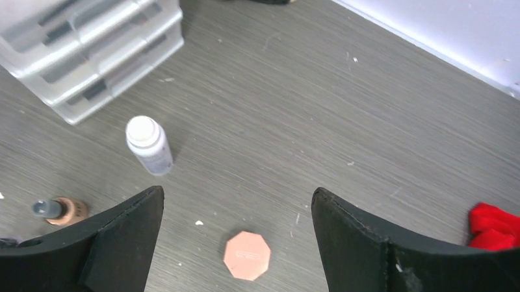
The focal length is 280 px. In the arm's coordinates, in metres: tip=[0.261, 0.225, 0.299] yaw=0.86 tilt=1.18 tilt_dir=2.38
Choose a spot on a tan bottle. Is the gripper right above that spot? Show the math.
Tan bottle: pixel (63, 211)
Spot straight below the gripper: (210, 227)
Error right in the picture ≈ -0.185 m
Error up in the picture ≈ 0.014 m
Picture right, in the arm's axes = (cos(yaw), sin(yaw)) = (cos(0.86), sin(0.86)) = (0.652, 0.758)
Picture up, in the arm's axes = (-sin(yaw), cos(yaw)) = (-0.758, 0.652)
Move = error right × picture right + error up × picture up = -0.185 × (0.652, 0.758) + 0.014 × (-0.758, 0.652) = (-0.131, -0.131) m
New position = tip + move = (0.261, 0.225) + (-0.131, -0.131) = (0.130, 0.094) m
Length of the move = √((-0.131)² + (-0.131)²) = 0.185 m
Lined up (within 0.02 m)? 0.185 ≥ 0.02, so no
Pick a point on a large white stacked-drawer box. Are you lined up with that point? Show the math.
Large white stacked-drawer box: pixel (78, 48)
Spot straight below the gripper: (210, 227)
Error right in the picture ≈ -0.165 m
Error up in the picture ≈ 0.192 m
Picture right, in the arm's axes = (cos(yaw), sin(yaw)) = (cos(0.86), sin(0.86)) = (0.652, 0.758)
Picture up, in the arm's axes = (-sin(yaw), cos(yaw)) = (-0.758, 0.652)
Move = error right × picture right + error up × picture up = -0.165 × (0.652, 0.758) + 0.192 × (-0.758, 0.652) = (-0.253, 0.000) m
New position = tip + move = (0.261, 0.225) + (-0.253, 0.000) = (0.008, 0.225) m
Length of the move = √((-0.253)² + 0.000²) = 0.253 m
Lined up (within 0.02 m)? 0.253 ≥ 0.02, so no
